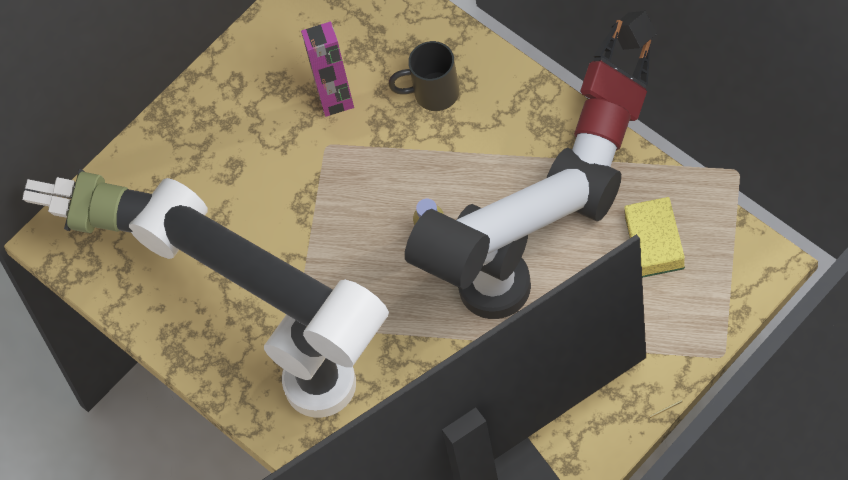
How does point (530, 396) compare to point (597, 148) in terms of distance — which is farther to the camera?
point (597, 148)

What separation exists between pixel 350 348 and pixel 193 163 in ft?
2.166

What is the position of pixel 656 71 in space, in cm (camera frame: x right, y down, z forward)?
(40.5, -29.4, 439.1)

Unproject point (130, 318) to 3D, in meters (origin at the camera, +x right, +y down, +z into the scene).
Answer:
(-0.444, 0.119, 3.812)

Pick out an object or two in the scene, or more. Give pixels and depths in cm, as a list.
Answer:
- mug (430, 76): 394.9 cm

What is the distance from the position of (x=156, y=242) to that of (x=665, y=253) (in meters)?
0.752

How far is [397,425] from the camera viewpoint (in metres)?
3.280

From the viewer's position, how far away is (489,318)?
374.5cm

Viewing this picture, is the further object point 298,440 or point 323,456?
point 298,440

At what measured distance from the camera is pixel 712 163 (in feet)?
14.804

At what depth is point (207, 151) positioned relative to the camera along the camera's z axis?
393.2 cm

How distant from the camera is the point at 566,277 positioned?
3.770 meters

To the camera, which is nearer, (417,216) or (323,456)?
(323,456)

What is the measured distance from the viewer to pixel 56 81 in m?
3.732

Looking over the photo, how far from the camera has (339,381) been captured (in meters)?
3.691

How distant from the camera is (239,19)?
4.038 metres

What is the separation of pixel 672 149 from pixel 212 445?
3.240 ft

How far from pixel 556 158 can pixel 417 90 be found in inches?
10.43
